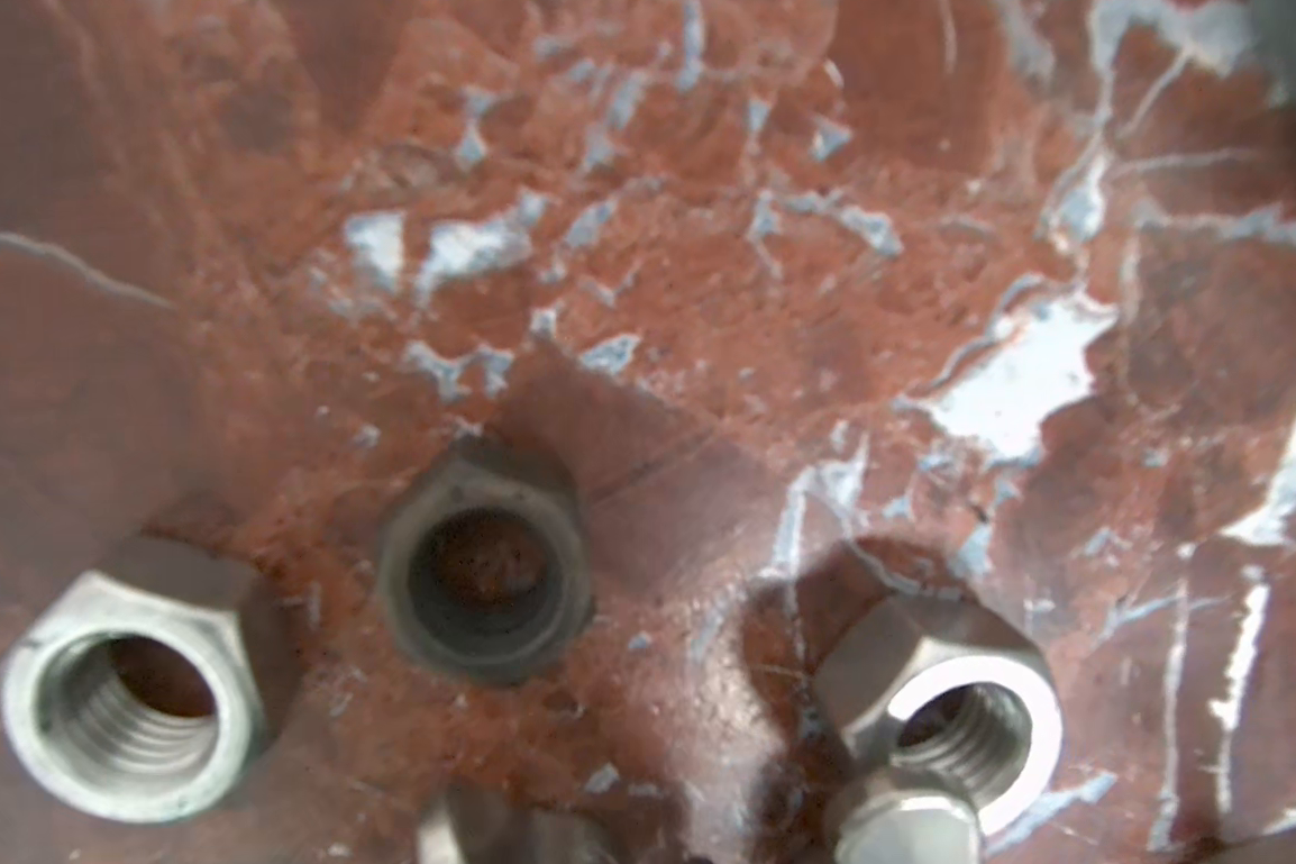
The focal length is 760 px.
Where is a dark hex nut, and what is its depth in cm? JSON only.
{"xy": [483, 558], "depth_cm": 8.5}
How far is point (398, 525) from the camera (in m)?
0.07
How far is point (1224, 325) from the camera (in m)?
0.09
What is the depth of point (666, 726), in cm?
9.4
